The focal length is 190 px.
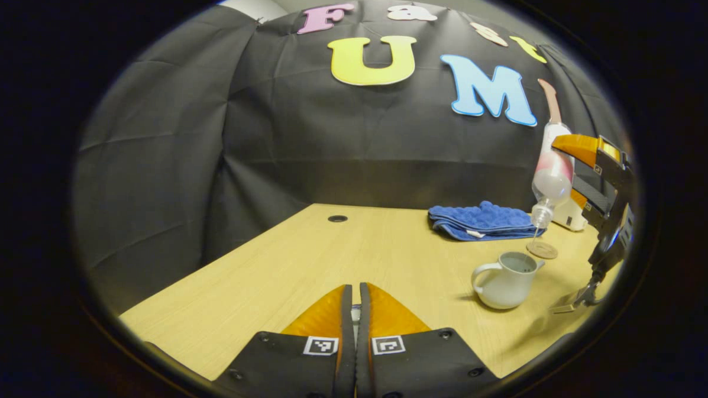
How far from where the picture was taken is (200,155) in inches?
21.73

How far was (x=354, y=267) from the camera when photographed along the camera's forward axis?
0.313 m

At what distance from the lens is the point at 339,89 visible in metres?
0.574

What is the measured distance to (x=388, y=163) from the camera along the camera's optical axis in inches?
23.87

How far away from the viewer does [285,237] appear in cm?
43.2

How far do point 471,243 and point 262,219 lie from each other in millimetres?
763

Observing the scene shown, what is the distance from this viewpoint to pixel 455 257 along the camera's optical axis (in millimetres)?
329

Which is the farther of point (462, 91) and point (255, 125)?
point (255, 125)

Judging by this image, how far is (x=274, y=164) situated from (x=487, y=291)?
755 mm

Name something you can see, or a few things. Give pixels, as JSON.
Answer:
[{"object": "open teapot", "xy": [506, 278]}]

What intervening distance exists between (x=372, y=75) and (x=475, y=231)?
648 millimetres

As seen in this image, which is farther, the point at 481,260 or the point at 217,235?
the point at 217,235

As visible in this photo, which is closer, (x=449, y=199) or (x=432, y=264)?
(x=432, y=264)

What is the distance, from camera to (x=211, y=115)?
554 millimetres

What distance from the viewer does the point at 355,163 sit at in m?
0.628

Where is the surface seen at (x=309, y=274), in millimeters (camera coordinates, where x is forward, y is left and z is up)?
(289, 76, -144)

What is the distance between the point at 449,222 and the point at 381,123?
1.351 ft

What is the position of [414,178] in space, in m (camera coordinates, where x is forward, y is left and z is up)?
(0.600, -0.201, 0.078)
